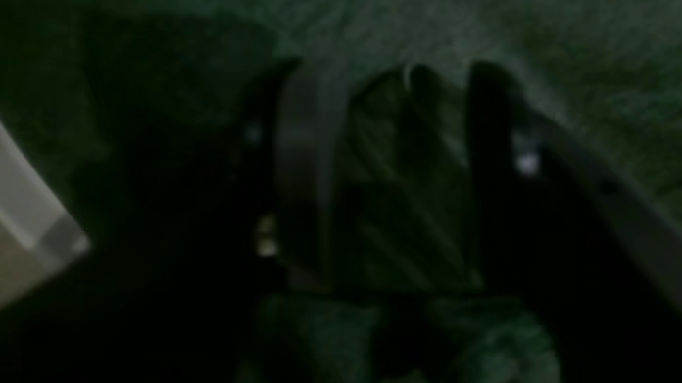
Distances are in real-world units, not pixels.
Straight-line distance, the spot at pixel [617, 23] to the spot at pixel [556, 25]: 0.6 in.
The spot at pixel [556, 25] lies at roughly 4.9 in from the camera.
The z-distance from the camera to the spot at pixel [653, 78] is 4.9 in.
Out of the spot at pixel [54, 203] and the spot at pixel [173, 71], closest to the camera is the spot at pixel [173, 71].
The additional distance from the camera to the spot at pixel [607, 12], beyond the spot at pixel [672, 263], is 2.2 in.
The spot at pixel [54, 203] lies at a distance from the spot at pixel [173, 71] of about 3.0 in.
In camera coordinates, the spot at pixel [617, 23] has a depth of 4.7 in.
